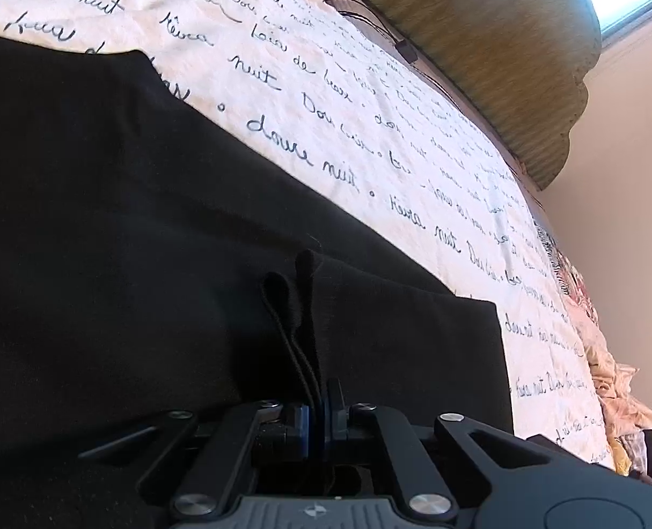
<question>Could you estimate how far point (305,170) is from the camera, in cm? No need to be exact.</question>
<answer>25 cm</answer>
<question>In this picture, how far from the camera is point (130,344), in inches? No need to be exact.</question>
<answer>4 in</answer>
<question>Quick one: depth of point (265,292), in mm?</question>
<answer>149 mm</answer>
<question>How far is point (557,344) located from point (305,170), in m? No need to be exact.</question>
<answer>0.52 m</answer>
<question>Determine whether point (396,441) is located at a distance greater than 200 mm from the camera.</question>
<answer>no</answer>
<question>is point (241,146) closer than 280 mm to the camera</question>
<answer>yes</answer>
